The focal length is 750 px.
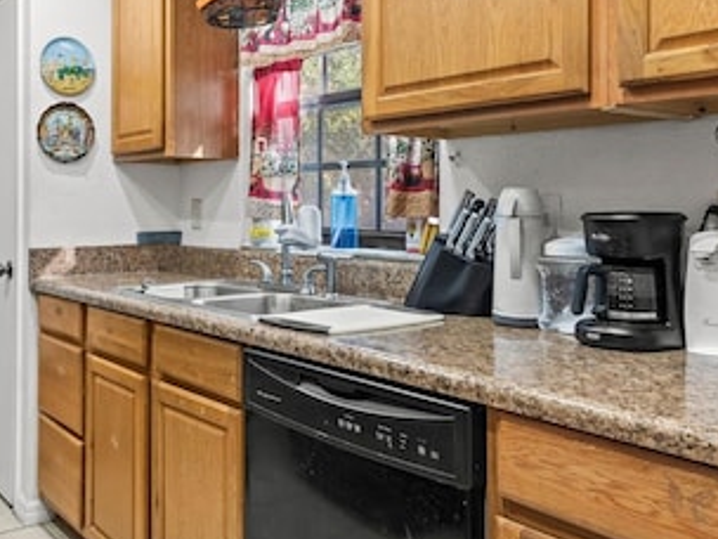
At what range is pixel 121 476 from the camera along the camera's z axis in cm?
226

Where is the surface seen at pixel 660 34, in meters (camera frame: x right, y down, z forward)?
(0.52, -0.42, 1.42)

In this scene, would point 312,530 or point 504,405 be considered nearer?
point 504,405

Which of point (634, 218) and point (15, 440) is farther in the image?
point (15, 440)

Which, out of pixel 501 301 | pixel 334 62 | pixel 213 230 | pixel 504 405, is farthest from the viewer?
pixel 213 230

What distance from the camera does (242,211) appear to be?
2.95 meters

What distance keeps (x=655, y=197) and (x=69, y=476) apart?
6.68 ft

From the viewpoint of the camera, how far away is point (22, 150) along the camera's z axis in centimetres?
275

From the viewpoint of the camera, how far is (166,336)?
6.65ft

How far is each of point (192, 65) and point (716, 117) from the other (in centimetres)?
179

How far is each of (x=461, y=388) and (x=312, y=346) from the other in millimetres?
367

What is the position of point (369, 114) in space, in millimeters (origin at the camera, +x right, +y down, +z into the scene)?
(20, -397, 1914)

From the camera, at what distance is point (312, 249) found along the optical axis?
257 centimetres

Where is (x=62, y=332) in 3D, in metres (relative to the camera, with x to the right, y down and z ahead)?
(-1.08, 0.23, 2.59)

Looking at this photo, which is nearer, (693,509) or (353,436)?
(693,509)

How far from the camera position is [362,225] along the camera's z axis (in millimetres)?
2555

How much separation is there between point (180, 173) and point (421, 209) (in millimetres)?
1344

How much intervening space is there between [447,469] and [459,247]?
0.81m

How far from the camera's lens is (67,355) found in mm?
2558

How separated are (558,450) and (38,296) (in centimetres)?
219

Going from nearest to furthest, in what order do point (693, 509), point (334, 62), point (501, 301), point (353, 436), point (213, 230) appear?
point (693, 509), point (353, 436), point (501, 301), point (334, 62), point (213, 230)

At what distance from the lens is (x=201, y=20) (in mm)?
2752

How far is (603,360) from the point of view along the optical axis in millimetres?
1500
